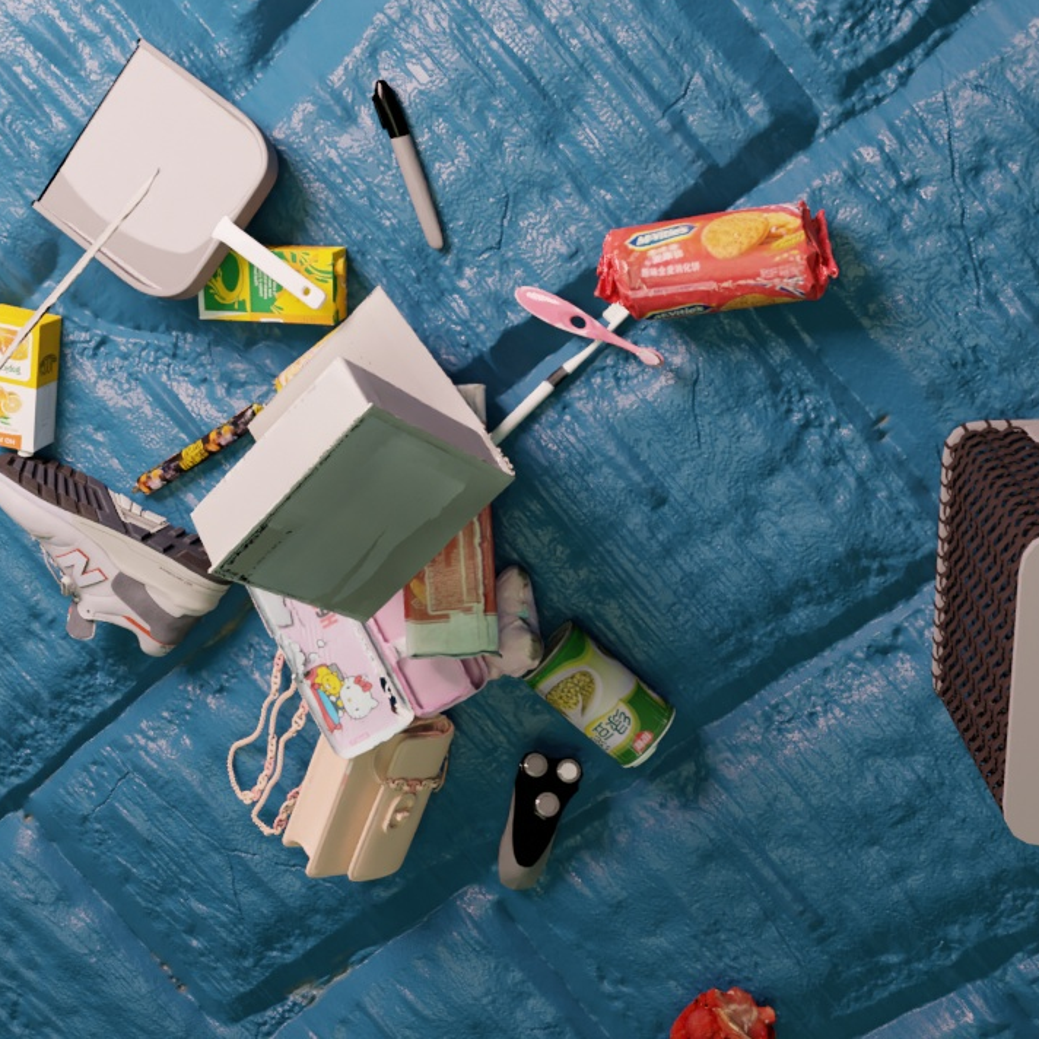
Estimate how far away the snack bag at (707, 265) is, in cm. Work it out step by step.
Opposite edges: (598, 279), (832, 248)
True span ≈ 17.9 cm
Span in the image = √((832 − 598)² + (279 − 248)²) = 236 px
Focal length ≈ 1340 px
Distance from the camera = focal length × true span ÷ span in the image = 1340 × 17.9 ÷ 236 = 101.6 cm
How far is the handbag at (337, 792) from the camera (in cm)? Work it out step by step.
Opposite edges: (230, 744), (421, 817)
True span ≈ 18.7 cm
Span in the image = √((421 − 230)² + (817 − 744)²) = 204 px
Distance from the camera = focal length × true span ÷ span in the image = 1340 × 18.7 ÷ 204 = 122.8 cm
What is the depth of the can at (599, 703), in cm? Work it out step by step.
Opposite edges: (545, 647), (659, 742)
True span ≈ 12.7 cm
Span in the image = √((659 − 545)² + (742 − 647)²) = 148 px
Distance from the camera = focal length × true span ÷ span in the image = 1340 × 12.7 ÷ 148 = 115.0 cm
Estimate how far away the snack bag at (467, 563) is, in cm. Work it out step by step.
Opposite edges: (460, 385), (468, 657)
True span ≈ 22.3 cm
Span in the image = √((468 − 460)² + (657 − 385)²) = 272 px
Distance from the camera = focal length × true span ÷ span in the image = 1340 × 22.3 ÷ 272 = 109.9 cm
